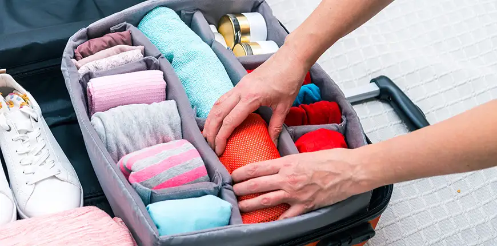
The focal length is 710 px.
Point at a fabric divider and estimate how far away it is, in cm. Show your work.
Pixel: (187, 115)
Opposite edges: (125, 23), (240, 222)
Size in the image = √((240 - 125)² + (222 - 23)²) = 230 px
Actual size ≈ 32.1 cm
Distance from the camera = focal length × actual size / size in the image = 710 × 32.1 / 230 = 99.1 cm
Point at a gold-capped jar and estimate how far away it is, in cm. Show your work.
Pixel: (243, 28)
Opposite edges: (217, 29), (267, 27)
Size in the image = √((267 - 217)² + (29 - 27)²) = 50 px
Actual size ≈ 8.2 cm
Distance from the camera = focal length × actual size / size in the image = 710 × 8.2 / 50 = 116.4 cm
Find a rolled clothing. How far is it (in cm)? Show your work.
Pixel: (187, 58)
Opposite edges: (152, 10), (217, 98)
Size in the image = √((217 - 152)² + (98 - 10)²) = 109 px
Actual size ≈ 16.6 cm
Distance from the camera = focal length × actual size / size in the image = 710 × 16.6 / 109 = 108.1 cm
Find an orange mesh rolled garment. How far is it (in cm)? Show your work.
Pixel: (248, 153)
Opposite edges: (245, 119), (261, 222)
Size in the image = √((261 - 245)² + (222 - 119)²) = 104 px
Actual size ≈ 14.1 cm
Distance from the camera = focal length × actual size / size in the image = 710 × 14.1 / 104 = 96.3 cm
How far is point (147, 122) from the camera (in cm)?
97.5
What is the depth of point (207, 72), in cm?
105.4
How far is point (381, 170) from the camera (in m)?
0.865
